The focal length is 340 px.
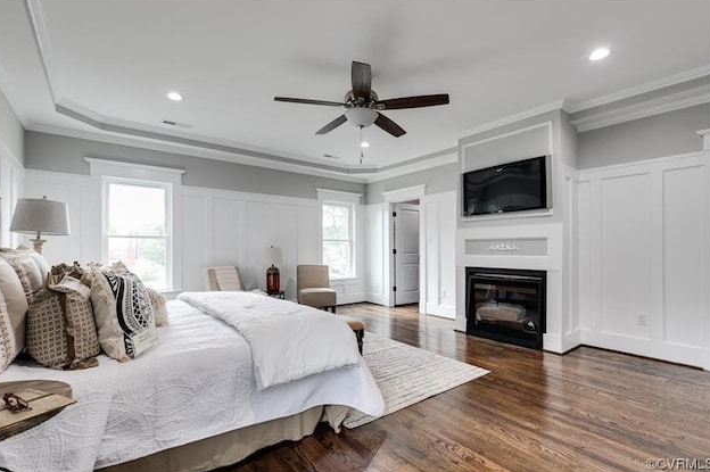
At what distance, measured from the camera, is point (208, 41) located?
2.62m

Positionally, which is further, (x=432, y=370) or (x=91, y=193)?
(x=91, y=193)

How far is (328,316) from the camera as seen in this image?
2.32 meters

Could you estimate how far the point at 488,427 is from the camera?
229 cm

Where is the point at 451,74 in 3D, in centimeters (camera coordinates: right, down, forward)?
(89, -150, 314)

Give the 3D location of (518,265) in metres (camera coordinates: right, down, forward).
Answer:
(1.97, 0.36, 4.11)

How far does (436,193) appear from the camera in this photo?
5853 mm

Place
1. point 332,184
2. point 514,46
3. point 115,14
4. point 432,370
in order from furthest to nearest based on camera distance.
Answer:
1. point 332,184
2. point 432,370
3. point 514,46
4. point 115,14

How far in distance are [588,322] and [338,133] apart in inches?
156

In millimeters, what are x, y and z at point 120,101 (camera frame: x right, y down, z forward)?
(-2558, -1462, 3663)

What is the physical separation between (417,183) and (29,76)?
518 cm

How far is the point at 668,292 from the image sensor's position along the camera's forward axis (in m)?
3.55

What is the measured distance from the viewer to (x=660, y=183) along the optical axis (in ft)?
11.8

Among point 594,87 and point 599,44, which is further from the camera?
point 594,87

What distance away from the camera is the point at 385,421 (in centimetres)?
237

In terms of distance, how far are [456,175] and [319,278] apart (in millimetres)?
2900

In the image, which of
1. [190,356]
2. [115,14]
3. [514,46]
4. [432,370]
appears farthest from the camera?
[432,370]

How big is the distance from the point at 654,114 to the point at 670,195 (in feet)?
2.93

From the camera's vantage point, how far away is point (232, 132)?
184 inches

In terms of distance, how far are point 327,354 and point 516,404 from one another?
5.21 ft

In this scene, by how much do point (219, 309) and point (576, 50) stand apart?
11.4ft

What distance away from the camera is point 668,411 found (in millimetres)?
2480

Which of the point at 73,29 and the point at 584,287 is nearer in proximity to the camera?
the point at 73,29
